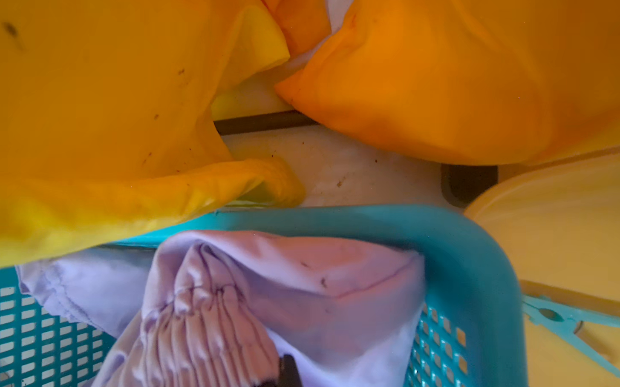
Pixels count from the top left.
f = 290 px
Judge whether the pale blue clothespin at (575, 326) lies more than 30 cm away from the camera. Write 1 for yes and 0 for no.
0
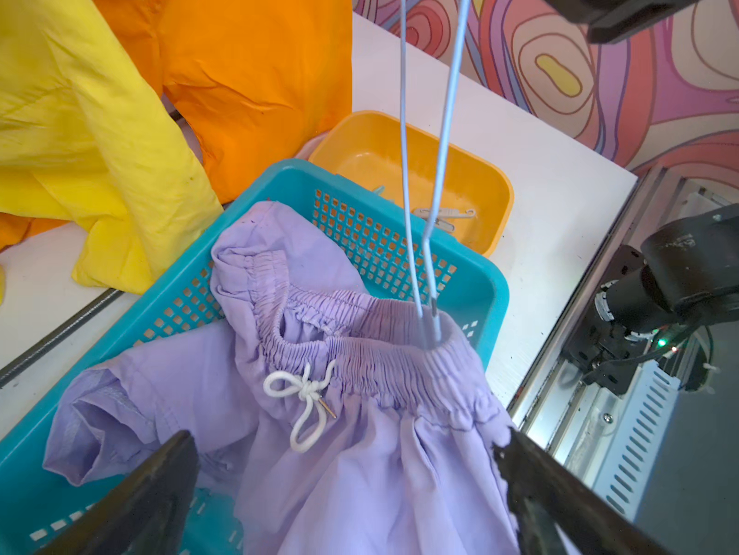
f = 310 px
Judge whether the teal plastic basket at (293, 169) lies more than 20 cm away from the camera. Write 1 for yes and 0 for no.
1
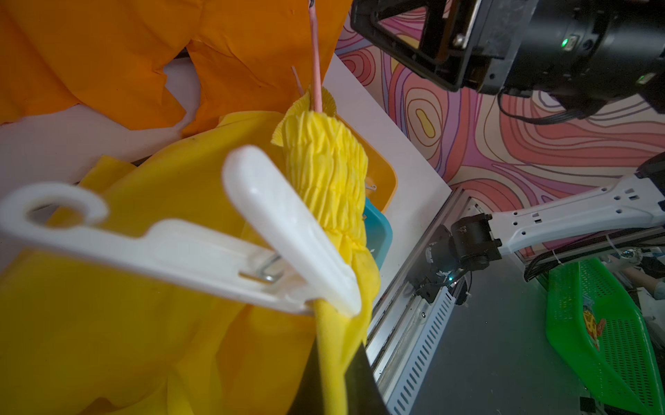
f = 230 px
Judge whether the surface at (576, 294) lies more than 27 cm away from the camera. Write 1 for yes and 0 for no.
1
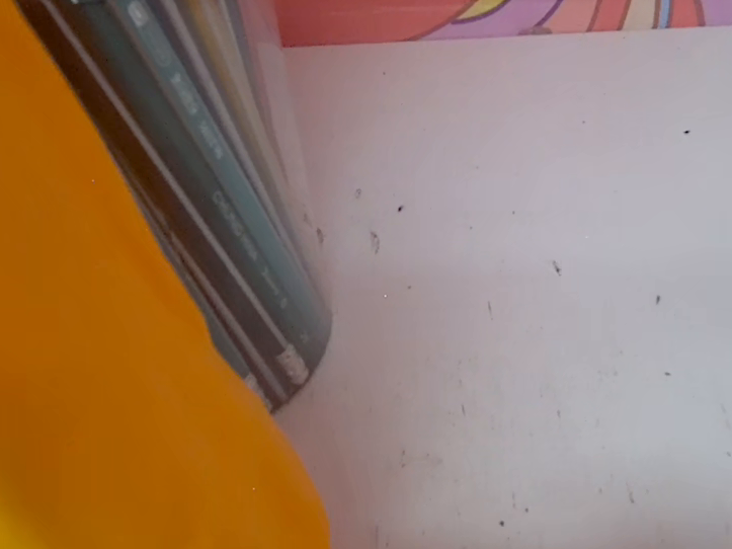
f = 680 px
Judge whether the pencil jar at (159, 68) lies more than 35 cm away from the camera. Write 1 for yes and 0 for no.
0
